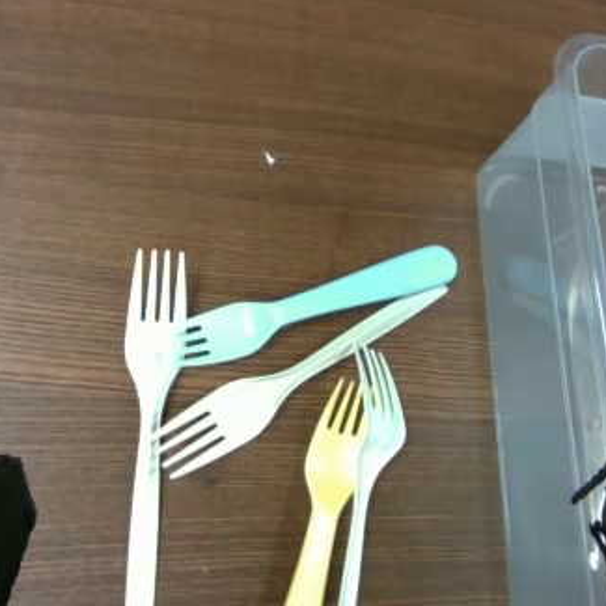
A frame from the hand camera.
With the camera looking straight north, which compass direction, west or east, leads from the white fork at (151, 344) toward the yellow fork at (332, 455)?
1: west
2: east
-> 2
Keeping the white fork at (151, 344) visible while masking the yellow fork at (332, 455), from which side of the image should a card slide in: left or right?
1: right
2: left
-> 1
